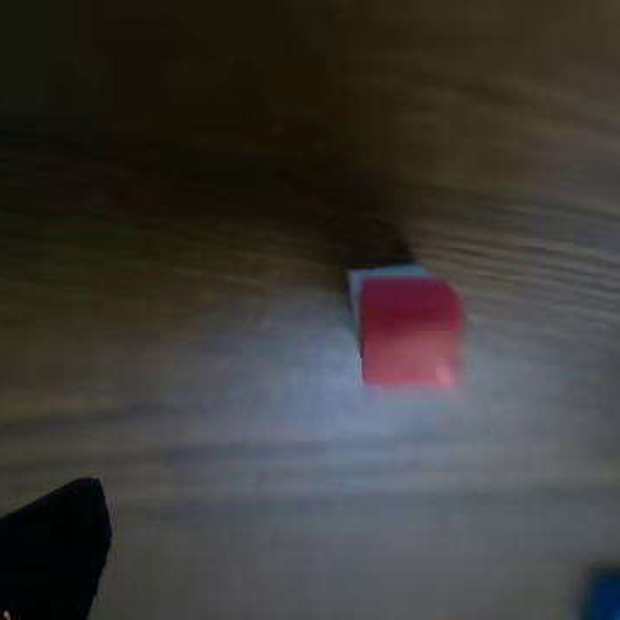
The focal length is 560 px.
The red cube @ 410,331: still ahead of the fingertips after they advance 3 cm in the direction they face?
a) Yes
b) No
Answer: a) Yes
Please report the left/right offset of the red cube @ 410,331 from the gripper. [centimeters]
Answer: 0.7 cm right.
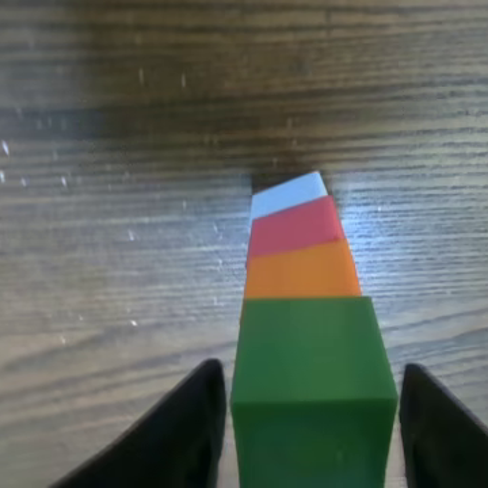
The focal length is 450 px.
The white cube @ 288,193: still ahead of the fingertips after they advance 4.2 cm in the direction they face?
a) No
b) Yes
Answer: b) Yes
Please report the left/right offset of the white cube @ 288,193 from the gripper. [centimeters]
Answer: 0.9 cm left.
